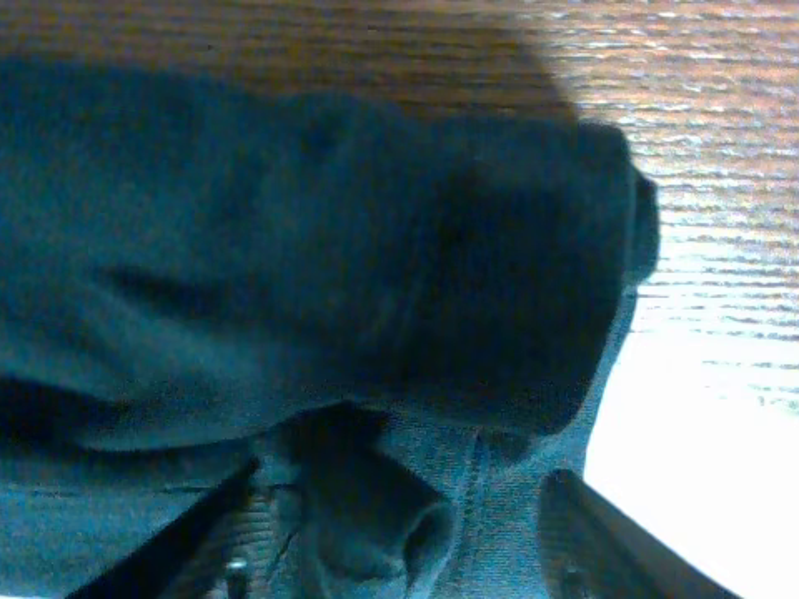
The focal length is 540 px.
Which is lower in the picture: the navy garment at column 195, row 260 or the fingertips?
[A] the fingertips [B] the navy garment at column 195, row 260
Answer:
A
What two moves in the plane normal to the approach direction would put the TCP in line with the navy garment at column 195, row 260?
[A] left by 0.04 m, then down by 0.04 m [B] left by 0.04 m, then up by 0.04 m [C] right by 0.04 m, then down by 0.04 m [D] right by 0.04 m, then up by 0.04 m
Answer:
B
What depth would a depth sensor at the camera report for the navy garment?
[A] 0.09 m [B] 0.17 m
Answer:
A
